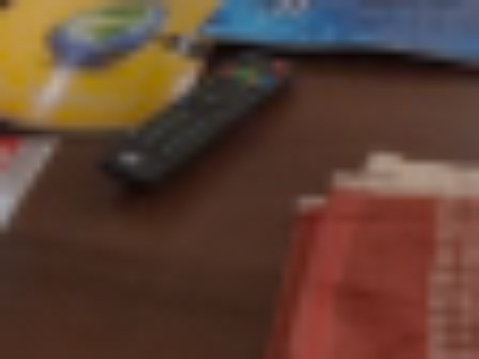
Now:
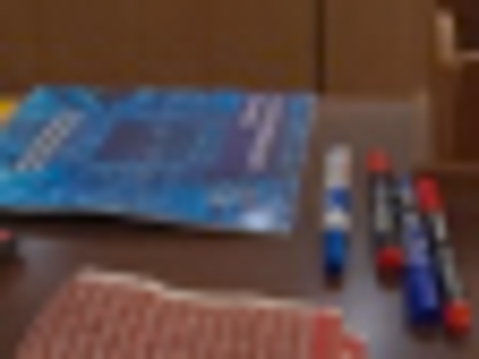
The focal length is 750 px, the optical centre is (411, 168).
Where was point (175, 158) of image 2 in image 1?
[445, 8]
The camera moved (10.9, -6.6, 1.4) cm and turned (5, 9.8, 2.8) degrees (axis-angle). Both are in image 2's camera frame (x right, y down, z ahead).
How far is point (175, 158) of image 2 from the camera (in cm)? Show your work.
In image 1: (445, 8)
Lens distortion: too large to triangulate
Estimated depth: about 57.4 cm
